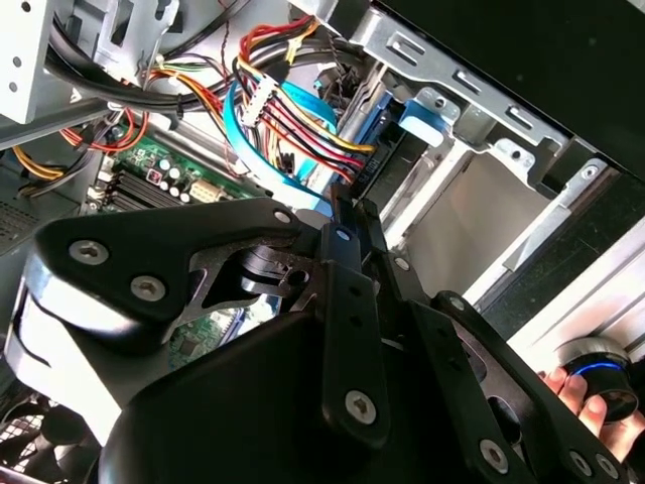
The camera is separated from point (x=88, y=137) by 274 millimeters.
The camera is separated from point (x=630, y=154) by 133 millimeters.
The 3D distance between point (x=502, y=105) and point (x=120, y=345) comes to 133 millimeters.
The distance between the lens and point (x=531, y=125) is 137 millimeters.
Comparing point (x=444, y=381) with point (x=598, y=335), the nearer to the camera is point (x=444, y=381).
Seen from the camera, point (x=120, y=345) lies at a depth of 68 millimeters.
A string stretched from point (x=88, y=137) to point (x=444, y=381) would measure 288 millimeters.
